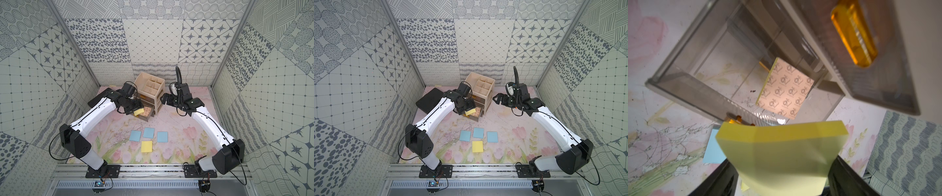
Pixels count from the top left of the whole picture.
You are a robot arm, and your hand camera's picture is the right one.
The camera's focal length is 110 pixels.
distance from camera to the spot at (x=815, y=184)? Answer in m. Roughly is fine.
approx. 0.09 metres
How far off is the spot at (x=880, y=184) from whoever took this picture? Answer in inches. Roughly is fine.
approx. 22 inches
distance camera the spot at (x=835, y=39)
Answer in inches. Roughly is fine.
approx. 4 inches
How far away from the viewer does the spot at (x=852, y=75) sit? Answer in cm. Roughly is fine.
approx. 12 centimetres
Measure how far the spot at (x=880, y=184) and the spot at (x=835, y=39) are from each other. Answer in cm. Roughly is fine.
approx. 81 centimetres
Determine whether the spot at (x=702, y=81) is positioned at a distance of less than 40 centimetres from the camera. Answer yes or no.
yes
